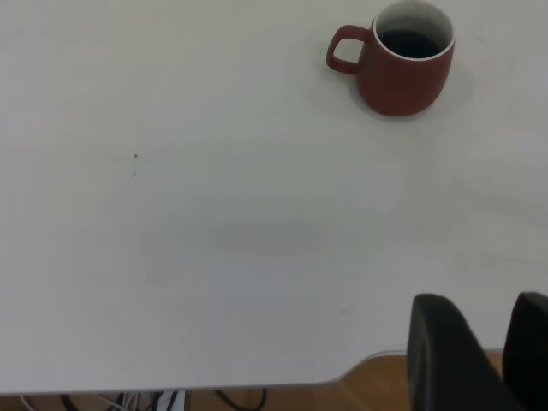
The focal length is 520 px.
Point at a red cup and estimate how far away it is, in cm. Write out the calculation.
Location: (407, 73)
Edge pixels: (371, 24), (439, 93)
Size in the image = sqrt((439 - 371)**2 + (93 - 24)**2) = 97 px
Physical size ~ 10.1 cm
Distance from the camera = focal length * physical size / size in the image = 520 * 10.1 / 97 = 54.1 cm
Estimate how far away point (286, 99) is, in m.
0.58
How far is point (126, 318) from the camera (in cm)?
47.7
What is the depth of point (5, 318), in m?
0.48
